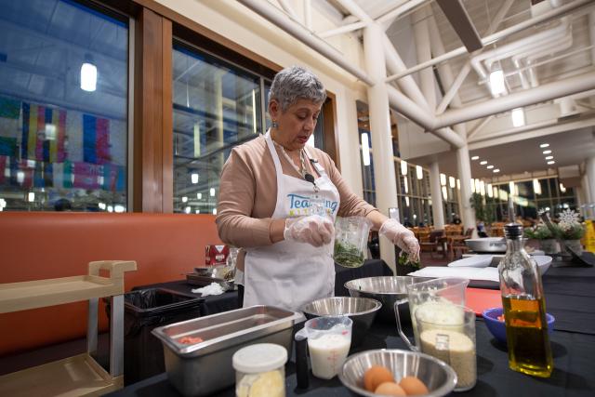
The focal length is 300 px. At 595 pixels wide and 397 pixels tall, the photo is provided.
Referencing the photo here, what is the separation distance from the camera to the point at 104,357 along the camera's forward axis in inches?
56.9

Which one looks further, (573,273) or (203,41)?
(203,41)

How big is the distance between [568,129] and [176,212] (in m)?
11.5

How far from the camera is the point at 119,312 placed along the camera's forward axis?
3.55 feet

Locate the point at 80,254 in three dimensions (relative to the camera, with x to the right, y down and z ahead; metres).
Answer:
(-1.42, 0.36, 1.96)

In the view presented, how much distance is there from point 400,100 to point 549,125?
253 inches

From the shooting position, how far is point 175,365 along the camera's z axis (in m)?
0.57

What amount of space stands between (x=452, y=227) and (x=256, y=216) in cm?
959

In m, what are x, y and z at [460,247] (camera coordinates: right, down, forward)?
(4.74, 1.43, 8.72)

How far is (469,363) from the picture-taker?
1.87 feet

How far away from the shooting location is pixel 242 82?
4195 mm

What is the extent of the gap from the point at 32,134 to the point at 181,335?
2629 millimetres

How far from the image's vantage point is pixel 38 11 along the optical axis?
8.36 ft

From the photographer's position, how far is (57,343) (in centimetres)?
179

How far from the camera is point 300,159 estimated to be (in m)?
1.38

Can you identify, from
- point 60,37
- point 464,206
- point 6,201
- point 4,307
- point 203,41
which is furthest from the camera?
point 464,206

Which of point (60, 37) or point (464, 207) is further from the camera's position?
point (464, 207)

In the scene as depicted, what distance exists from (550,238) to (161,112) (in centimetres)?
342

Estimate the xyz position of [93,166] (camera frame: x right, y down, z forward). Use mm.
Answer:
(-1788, -277, 2631)

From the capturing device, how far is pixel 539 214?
7.00 feet

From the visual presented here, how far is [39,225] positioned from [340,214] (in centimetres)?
184

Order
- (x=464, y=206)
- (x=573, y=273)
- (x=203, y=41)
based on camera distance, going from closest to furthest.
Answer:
1. (x=573, y=273)
2. (x=203, y=41)
3. (x=464, y=206)

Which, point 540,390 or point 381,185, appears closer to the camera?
point 540,390
